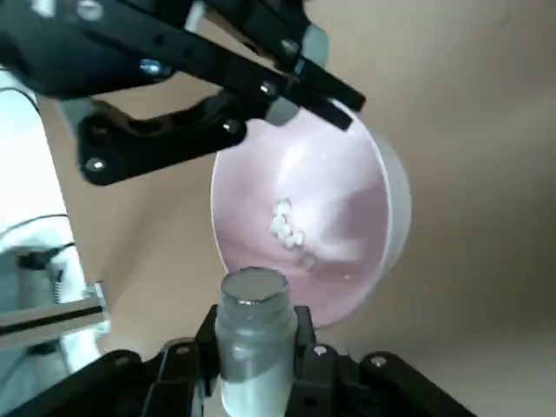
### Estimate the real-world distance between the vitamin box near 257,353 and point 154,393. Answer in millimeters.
42

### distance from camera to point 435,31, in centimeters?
34.0

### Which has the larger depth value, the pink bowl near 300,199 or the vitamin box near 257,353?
pink bowl

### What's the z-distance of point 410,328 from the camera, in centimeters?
33.4

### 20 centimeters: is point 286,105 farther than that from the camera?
no

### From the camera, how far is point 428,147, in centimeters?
33.6

